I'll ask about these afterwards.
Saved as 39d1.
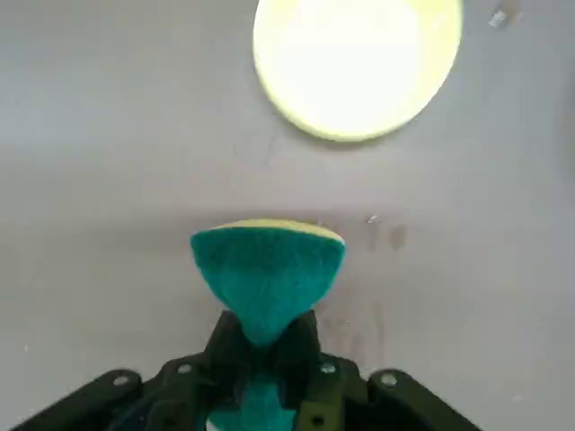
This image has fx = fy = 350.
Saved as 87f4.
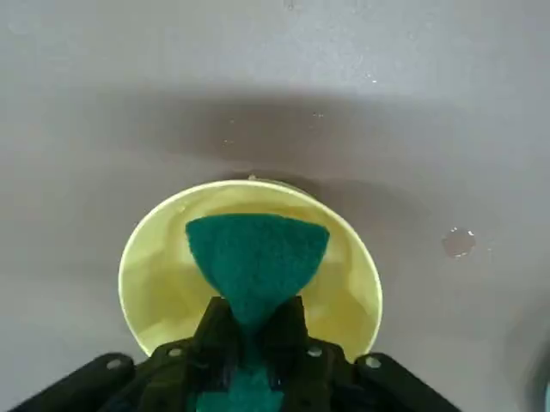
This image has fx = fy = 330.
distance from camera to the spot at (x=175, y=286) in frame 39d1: 28.5 cm
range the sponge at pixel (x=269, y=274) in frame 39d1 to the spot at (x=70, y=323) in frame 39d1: 25.9 cm
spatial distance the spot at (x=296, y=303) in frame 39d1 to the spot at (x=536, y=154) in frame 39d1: 22.8 cm
